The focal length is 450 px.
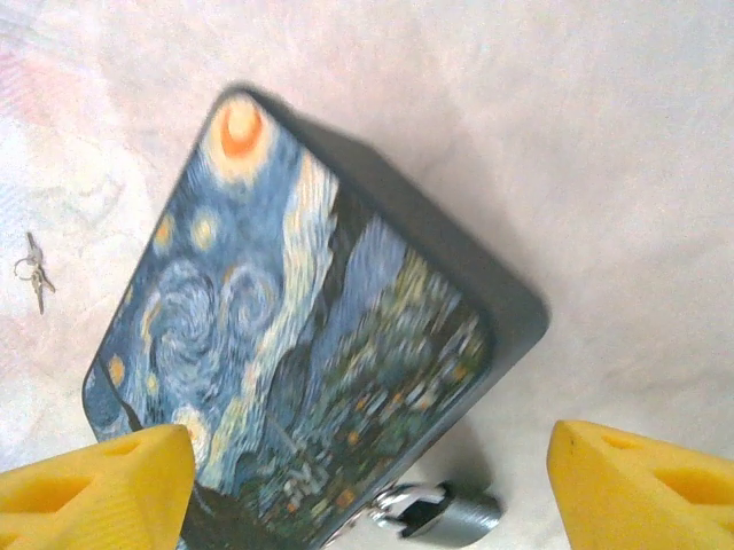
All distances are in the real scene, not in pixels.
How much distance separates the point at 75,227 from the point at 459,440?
357 millimetres

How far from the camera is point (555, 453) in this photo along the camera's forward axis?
91mm

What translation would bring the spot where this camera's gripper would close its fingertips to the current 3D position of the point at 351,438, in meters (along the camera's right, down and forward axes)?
(-0.004, 0.010, 0.033)

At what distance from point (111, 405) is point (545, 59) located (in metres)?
0.23

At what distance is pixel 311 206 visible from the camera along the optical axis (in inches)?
5.20

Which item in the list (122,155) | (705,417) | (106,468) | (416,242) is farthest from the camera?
(122,155)

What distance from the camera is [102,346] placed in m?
0.20

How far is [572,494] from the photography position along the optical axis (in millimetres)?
84

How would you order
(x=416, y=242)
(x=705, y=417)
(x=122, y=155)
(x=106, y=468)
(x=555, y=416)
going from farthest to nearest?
(x=122, y=155)
(x=555, y=416)
(x=705, y=417)
(x=416, y=242)
(x=106, y=468)

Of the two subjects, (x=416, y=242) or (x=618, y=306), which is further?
(x=618, y=306)

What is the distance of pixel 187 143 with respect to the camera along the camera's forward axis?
288mm

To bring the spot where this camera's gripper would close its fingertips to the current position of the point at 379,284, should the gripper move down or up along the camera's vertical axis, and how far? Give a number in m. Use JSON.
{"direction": "up", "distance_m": 0.033}

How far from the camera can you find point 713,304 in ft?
0.46

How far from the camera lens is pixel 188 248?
0.17 meters

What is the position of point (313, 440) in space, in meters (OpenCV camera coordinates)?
(-0.014, 0.049, 0.133)

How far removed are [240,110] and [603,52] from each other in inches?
4.98

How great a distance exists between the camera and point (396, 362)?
11.7cm

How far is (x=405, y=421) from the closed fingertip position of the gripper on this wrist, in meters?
0.03

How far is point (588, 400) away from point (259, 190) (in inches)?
5.32

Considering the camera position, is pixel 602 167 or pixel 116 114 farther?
pixel 116 114

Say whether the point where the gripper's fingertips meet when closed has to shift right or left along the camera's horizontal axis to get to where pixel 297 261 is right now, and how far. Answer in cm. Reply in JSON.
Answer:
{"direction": "left", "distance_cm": 2.1}

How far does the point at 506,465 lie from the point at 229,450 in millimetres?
106

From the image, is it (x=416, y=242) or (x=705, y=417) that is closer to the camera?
(x=416, y=242)

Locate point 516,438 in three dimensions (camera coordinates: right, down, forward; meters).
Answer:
(0.060, 0.063, 0.174)

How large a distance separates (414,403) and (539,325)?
0.224 ft

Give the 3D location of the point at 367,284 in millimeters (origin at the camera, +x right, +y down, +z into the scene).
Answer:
(2, 2, 122)

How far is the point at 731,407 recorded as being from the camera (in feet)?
0.45
